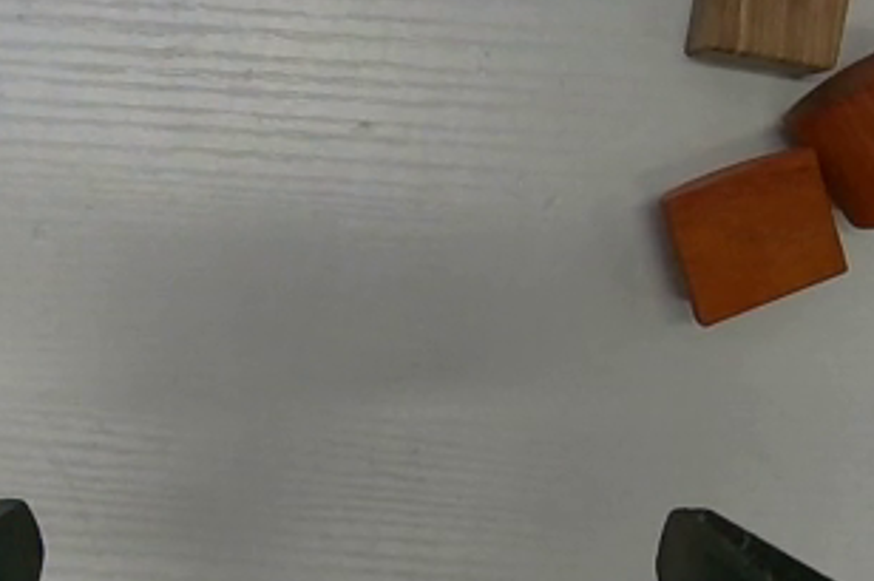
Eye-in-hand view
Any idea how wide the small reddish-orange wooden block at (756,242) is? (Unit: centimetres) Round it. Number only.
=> 4
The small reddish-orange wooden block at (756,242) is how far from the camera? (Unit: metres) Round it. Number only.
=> 0.24
